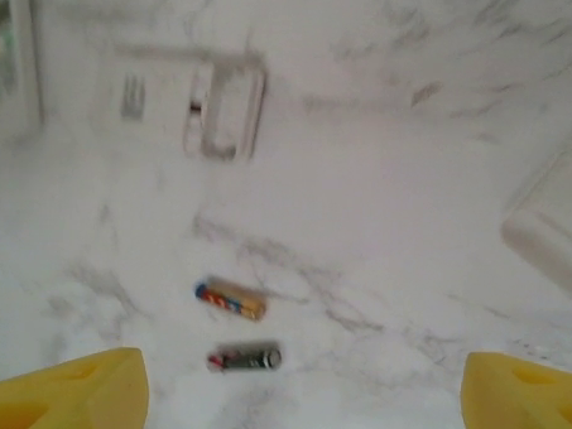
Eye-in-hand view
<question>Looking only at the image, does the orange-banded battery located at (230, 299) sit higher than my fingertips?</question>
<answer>yes</answer>
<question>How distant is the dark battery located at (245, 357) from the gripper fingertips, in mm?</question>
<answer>168</answer>
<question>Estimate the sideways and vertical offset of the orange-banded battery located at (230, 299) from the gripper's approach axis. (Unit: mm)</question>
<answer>left: 39; down: 90</answer>
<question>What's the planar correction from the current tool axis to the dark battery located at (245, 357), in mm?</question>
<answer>left: 30; down: 113</answer>
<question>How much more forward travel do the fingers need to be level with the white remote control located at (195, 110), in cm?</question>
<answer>18.9</answer>
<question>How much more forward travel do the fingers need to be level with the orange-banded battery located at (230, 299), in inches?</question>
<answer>5.4</answer>
